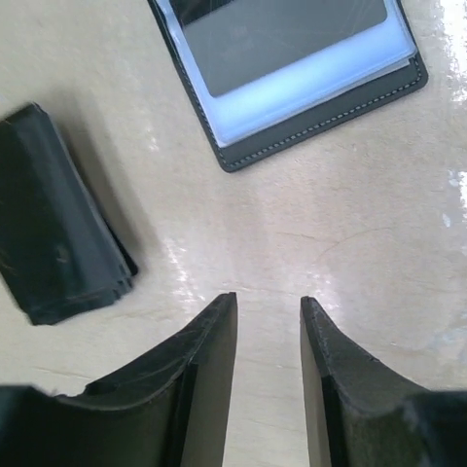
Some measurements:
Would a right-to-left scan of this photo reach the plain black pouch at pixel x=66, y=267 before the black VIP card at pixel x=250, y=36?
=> no
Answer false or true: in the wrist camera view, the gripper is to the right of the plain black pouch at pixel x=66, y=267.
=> true
